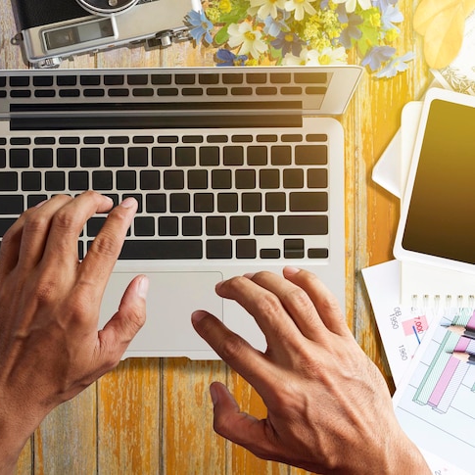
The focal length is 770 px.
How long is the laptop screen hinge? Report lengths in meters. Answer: 0.235 metres
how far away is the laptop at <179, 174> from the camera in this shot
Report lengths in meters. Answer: 0.619 metres
